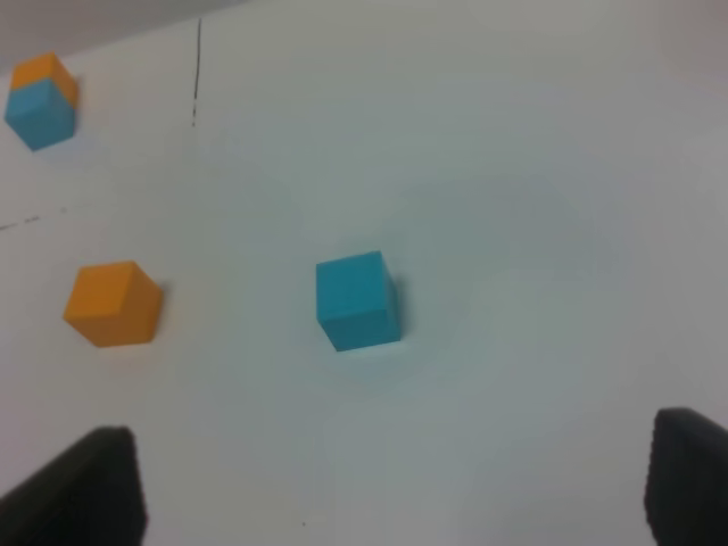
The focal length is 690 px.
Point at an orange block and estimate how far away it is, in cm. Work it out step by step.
Pixel: (115, 304)
Edges: (67, 304), (160, 304)
Apparent size = 160 - 67 = 93 px
Real size ≈ 5.6 cm
Depth = focal length · real size / apparent size = 690 · 5.6 / 93 = 41.5 cm
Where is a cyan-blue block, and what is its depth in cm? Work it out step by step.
Pixel: (357, 313)
Edges: (347, 257), (365, 346)
Apparent size = √((365 - 347)² + (346 - 257)²) = 91 px
Real size ≈ 5.2 cm
Depth = focal length · real size / apparent size = 690 · 5.2 / 91 = 39.4 cm
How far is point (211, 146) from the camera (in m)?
0.529
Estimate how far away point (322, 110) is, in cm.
52.2
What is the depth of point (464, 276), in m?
0.410
